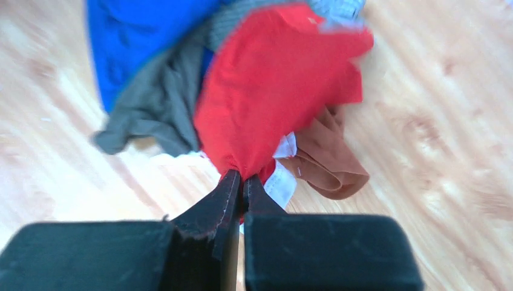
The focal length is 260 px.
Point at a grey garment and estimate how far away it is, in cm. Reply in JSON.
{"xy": [153, 110], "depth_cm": 24.0}
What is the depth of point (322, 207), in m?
0.290
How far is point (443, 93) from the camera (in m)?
0.276
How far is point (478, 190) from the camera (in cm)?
28.0
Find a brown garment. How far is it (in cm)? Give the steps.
Position in the image: (325, 165)
Endpoints: (306, 128), (357, 191)
Apparent size = √((357 - 306)² + (191 - 128)²) = 81 px
Real size ≈ 7.8 cm
Depth = focal length × real size / apparent size = 260 × 7.8 / 81 = 25.0 cm
